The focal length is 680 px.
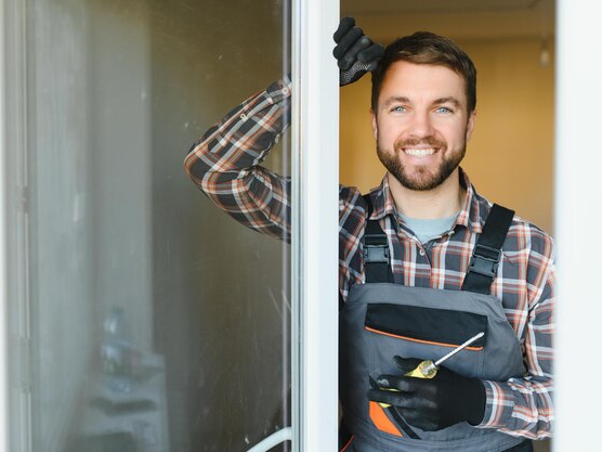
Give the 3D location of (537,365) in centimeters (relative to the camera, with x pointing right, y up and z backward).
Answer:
(46, -27, -133)

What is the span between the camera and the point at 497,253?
1.32 meters

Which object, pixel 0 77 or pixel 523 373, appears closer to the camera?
pixel 0 77

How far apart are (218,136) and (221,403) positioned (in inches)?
17.6

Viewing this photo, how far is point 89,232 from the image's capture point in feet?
3.50

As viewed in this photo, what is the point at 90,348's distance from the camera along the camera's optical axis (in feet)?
3.50

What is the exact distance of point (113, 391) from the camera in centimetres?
107

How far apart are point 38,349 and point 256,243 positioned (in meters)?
0.37

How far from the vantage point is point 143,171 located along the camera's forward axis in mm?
1073

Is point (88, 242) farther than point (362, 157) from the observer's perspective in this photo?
No

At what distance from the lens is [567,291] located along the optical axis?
1.60 feet

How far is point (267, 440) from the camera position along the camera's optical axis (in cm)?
103

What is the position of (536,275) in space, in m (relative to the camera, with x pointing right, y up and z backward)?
(0.45, -0.10, -1.32)

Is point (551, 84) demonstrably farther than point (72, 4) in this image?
Yes

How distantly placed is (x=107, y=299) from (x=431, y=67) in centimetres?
78

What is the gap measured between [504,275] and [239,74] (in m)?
0.65

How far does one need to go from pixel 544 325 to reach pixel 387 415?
345 mm

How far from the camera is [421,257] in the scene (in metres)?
1.38

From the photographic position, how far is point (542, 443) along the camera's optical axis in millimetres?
2942

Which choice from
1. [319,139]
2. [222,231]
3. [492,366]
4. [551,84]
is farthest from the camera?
[551,84]

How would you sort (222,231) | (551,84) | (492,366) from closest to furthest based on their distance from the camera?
(222,231)
(492,366)
(551,84)

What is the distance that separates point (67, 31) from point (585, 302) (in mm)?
868

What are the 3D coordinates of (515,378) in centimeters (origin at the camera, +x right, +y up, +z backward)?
(41, -29, -132)
